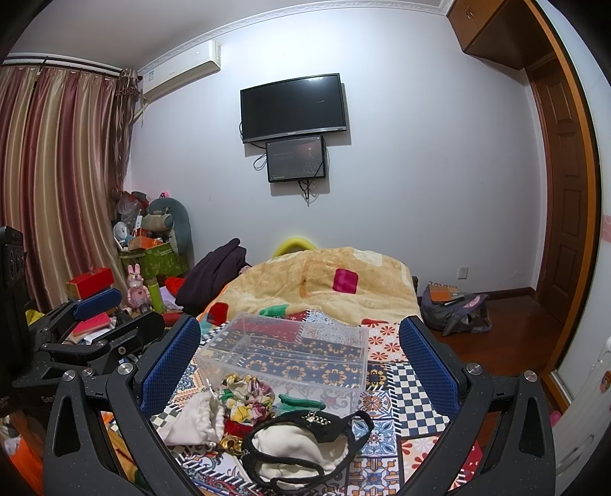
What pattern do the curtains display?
Vertical stripes
Estimate depth: the spot at (231,152). Round it.
approximately 1.61 meters
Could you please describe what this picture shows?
The picture shows a bedroom in which black gripper arms with blue pads are positioned before a bed holding a clear plastic box and assorted fabric items, with screens mounted on the wall behind.
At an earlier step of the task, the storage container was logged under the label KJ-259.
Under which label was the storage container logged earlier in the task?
The storage container was logged under the label KJ-259.
Give the 3D distance separating the point at (455,309) and the point at (248,393). Round it.
approximately 1.34 meters
Identify whichever of the spot at (450,100) and the point at (248,393) lies farther from the camera.
the spot at (450,100)
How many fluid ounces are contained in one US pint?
16 fluid ounces
hey which is further back, the point at (195,420) or the point at (455,309)
the point at (455,309)
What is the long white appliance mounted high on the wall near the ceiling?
An air conditioner
